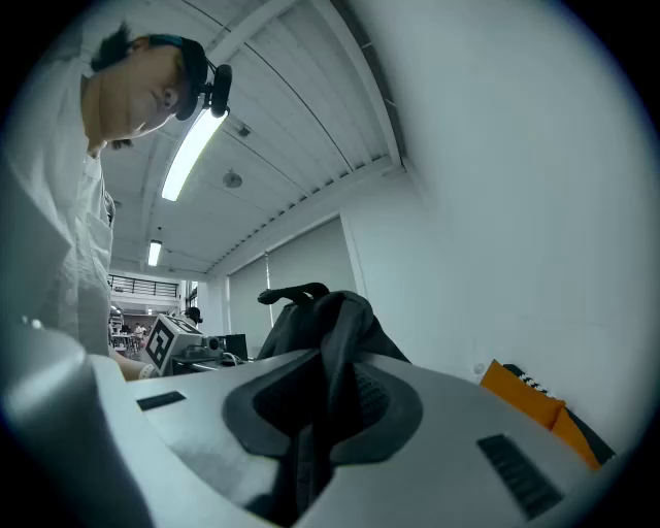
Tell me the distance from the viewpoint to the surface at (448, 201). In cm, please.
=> 96.9 centimeters
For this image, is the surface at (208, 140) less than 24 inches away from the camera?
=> no
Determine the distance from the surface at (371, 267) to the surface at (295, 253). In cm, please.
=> 122.4 centimeters
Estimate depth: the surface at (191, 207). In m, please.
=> 1.637 meters
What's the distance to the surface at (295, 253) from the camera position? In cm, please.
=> 232.6 centimeters
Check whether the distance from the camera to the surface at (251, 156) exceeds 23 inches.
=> yes
